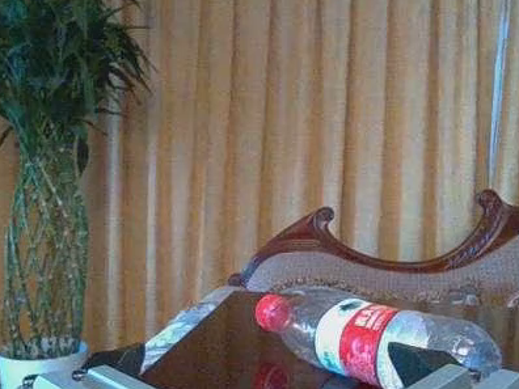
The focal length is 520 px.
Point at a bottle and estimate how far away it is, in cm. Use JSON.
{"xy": [334, 330], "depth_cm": 40.0}
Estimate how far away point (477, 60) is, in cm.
220.8
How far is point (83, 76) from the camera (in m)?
1.743
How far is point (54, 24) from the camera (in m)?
1.756
